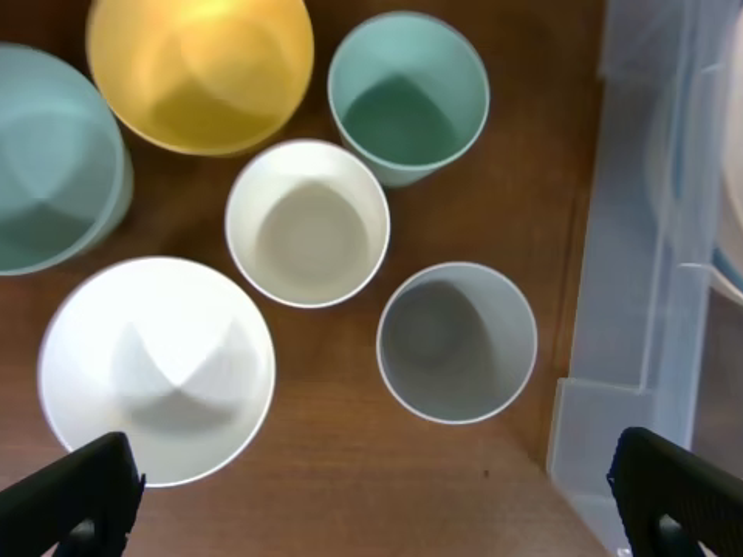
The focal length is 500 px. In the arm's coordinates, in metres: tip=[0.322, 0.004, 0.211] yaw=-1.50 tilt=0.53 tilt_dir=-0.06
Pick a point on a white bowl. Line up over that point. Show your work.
White bowl: at (157, 362)
Going straight down, the gripper lands at: (352, 358)
Offset right in the picture ≈ -0.117 m
Offset up in the picture ≈ -0.003 m
Picture right, in the arm's axes = (cos(yaw), sin(yaw)) = (cos(-1.50), sin(-1.50)) = (0.071, -0.997)
Picture up, in the arm's axes = (-sin(yaw), cos(yaw)) = (0.997, 0.071)
Move = offset right × picture right + offset up × picture up = -0.117 × (0.071, -0.997) + (-0.003) × (0.997, 0.071) = (-0.011, 0.116) m
Target = tip + move = (0.322, 0.004) + (-0.011, 0.116) = (0.311, 0.120) m
Length of the move = √((-0.011)² + 0.116²) = 0.117 m
Lined up before the move (within 0.02 m)? 0.117 ≥ 0.02, so no
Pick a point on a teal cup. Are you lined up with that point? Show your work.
Teal cup: at (407, 79)
Going straight down, the gripper lands at: (352, 358)
Offset right in the picture ≈ 0.030 m
Offset up in the picture ≈ 0.165 m
Picture right, in the arm's axes = (cos(yaw), sin(yaw)) = (cos(-1.50), sin(-1.50)) = (0.071, -0.997)
Picture up, in the arm's axes = (-sin(yaw), cos(yaw)) = (0.997, 0.071)
Move = offset right × picture right + offset up × picture up = 0.030 × (0.071, -0.997) + 0.165 × (0.997, 0.071) = (0.167, -0.018) m
Target = tip + move = (0.322, 0.004) + (0.167, -0.018) = (0.489, -0.014) m
Length of the move = √(0.167² + (-0.018)²) = 0.168 m
Lined up (within 0.02 m)? 0.168 ≥ 0.02, so no
